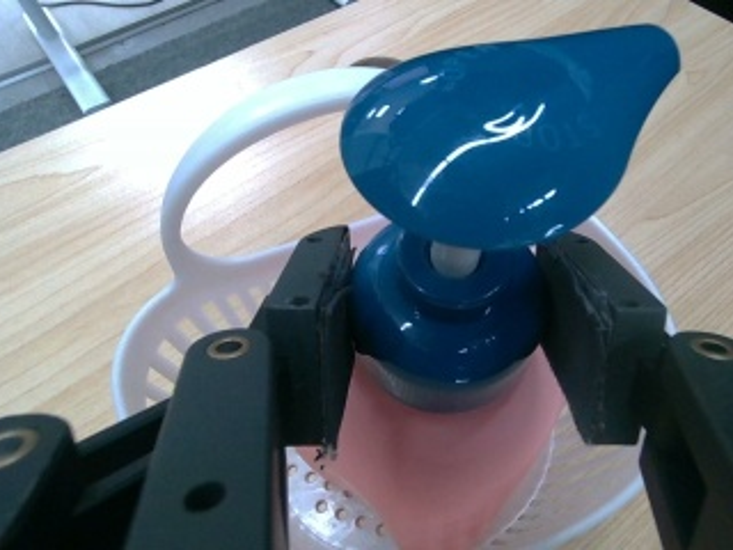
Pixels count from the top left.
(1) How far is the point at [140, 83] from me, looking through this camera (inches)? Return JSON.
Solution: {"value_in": 52.5}
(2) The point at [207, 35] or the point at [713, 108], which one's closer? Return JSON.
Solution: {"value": "point at [713, 108]"}
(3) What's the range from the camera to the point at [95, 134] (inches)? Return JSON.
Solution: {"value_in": 12.3}
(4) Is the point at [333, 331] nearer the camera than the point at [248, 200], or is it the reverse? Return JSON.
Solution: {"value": "point at [333, 331]"}
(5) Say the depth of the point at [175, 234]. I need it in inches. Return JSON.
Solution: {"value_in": 4.8}
